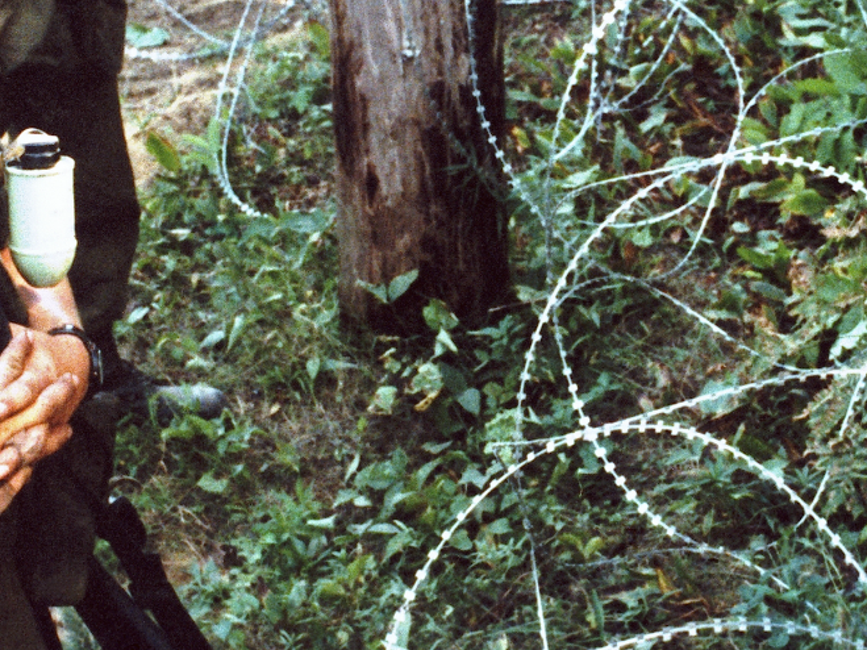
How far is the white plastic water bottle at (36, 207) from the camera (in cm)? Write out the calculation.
Edges: (38, 129), (42, 287)
Real size ≈ 20.6 cm
Size in the image = √((42 − 38)² + (287 − 129)²) = 158 px
Focal length ≈ 1890 px
Distance = focal length × real size / size in the image = 1890 × 20.6 / 158 = 246.4 cm
